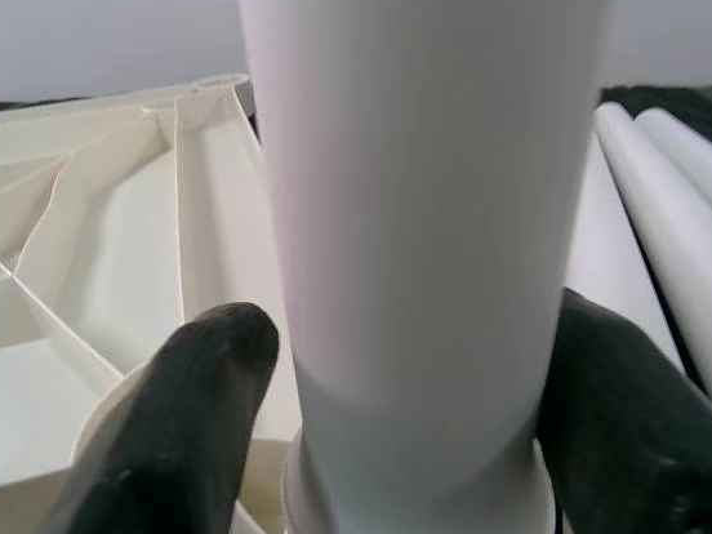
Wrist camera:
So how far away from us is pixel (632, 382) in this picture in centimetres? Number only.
6.4
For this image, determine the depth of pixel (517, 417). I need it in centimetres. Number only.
6.9
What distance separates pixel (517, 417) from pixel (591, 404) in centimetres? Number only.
0.9
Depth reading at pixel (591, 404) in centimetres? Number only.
6.5
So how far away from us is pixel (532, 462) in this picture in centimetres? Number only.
7.6
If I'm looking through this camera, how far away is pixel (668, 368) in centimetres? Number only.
6.5
